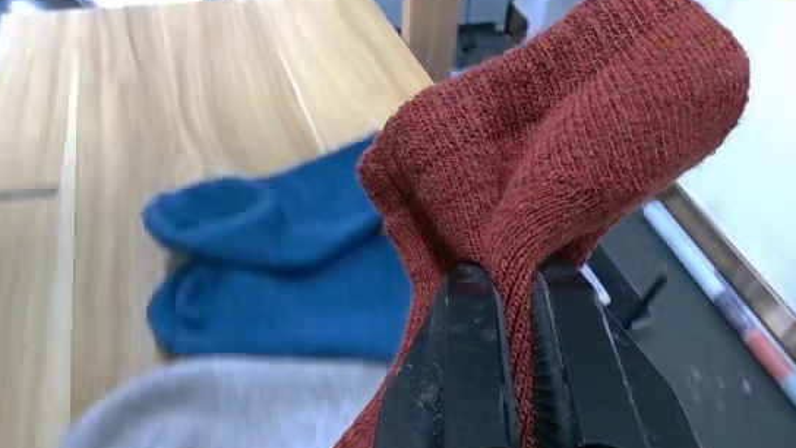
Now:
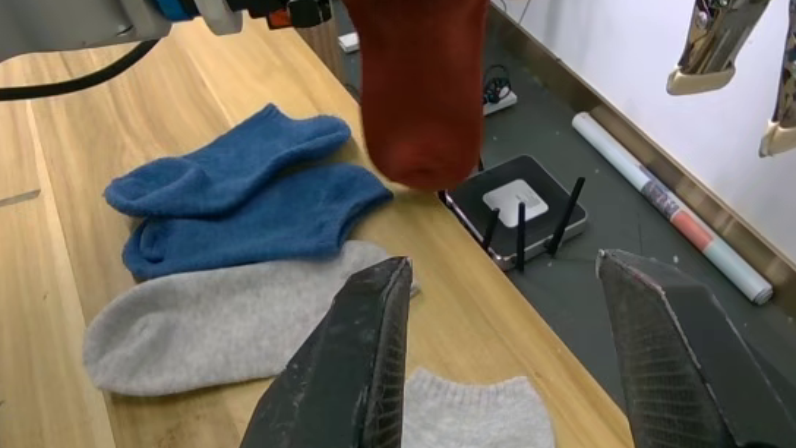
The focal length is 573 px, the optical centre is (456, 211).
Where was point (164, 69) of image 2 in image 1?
[246, 63]
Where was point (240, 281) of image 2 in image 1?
[313, 385]
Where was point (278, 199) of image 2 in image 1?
[378, 264]
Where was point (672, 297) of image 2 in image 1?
on the gripper
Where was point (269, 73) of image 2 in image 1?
[374, 91]
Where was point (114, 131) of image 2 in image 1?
[174, 130]
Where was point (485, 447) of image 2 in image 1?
out of view
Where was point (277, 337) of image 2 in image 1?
out of view
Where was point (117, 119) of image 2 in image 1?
[181, 117]
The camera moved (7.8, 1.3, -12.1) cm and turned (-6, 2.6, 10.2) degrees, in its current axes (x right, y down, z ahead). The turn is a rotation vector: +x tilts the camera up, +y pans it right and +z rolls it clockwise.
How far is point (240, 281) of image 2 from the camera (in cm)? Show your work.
Same point in image 1: (313, 385)
Lens distortion: small
With the camera's turn undone = (313, 385) rotated by (6, -2.6, -10.2) degrees = (317, 347)
Disparity in x = 317 − 240 = 77 px
Pixels from centre = 317 − 456 = -139 px
Depth = (focal length × move right − pixels from centre × move ahead) / disparity = (573 × 7.8 − (-139) × (-12.1)) / 77 = (4469.4 − 1681.9) / 77 = 2787.5 / 77 = 36.2 cm
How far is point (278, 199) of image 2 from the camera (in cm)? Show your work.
Same point in image 1: (378, 264)
Lens distortion: small
With the camera's turn undone = (378, 264) rotated by (6, -2.6, -10.2) degrees = (357, 220)
Disparity in x = 357 − 278 = 79 px
Pixels from centre = 357 − 456 = -99 px
Depth = (focal length × move right − pixels from centre × move ahead) / disparity = (573 × 7.8 − (-99) × (-12.1)) / 79 = (4469.4 − 1197.9) / 79 = 3271.5 / 79 = 41.4 cm
